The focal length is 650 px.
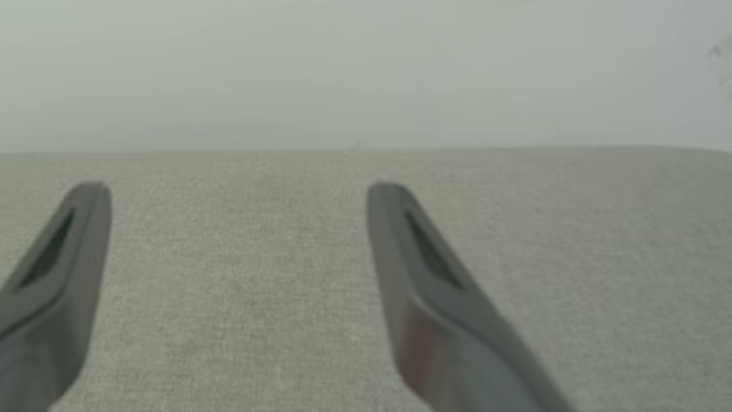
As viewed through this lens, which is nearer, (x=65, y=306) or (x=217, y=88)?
(x=65, y=306)

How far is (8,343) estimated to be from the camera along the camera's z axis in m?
0.07

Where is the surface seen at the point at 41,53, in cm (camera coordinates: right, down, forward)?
(-35.4, -16.8, 65.2)

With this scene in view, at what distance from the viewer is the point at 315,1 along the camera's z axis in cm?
64.1

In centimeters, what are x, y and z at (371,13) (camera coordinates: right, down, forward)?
(0.5, -19.2, 65.0)

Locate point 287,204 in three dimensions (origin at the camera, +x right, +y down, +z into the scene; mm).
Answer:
(-54, -1, 445)

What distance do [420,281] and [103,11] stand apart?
646mm

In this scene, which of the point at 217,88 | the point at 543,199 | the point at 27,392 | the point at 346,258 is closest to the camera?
the point at 27,392

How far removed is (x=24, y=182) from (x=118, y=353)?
22.7cm

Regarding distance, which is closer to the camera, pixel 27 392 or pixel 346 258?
pixel 27 392

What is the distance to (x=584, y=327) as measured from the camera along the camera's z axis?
0.36m

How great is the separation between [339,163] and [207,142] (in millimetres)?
262

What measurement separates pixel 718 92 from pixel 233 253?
54.7 cm

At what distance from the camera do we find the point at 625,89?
0.70 m

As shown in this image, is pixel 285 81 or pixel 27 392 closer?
pixel 27 392

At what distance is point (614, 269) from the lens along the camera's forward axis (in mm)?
403

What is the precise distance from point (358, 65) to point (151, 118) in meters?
0.24

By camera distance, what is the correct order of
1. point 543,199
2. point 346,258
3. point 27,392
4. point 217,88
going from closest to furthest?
point 27,392, point 346,258, point 543,199, point 217,88

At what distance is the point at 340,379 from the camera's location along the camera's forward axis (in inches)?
12.53

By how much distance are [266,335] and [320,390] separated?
44 mm

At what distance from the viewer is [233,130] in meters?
0.71

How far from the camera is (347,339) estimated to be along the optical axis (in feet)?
1.11

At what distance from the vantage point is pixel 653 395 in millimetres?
329
